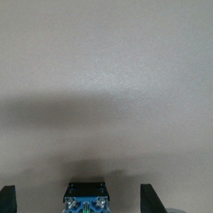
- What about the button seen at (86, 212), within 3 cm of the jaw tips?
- Yes.
